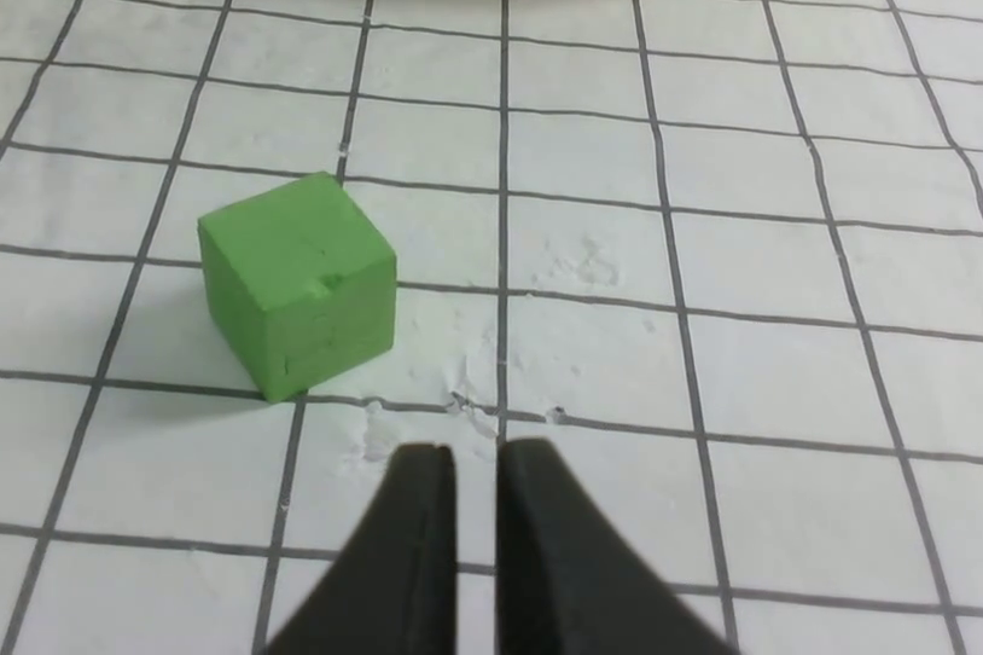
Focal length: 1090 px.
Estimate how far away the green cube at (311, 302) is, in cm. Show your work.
Actual span ≈ 4.6 cm
Opposite edges: (260, 195), (343, 369)
Span in the image = √((343 − 260)² + (369 − 195)²) = 193 px
Depth = focal length × actual span / span in the image = 1090 × 4.6 / 193 = 26.0 cm
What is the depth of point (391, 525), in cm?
9.5
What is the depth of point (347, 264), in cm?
24.3
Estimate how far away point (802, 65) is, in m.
0.372
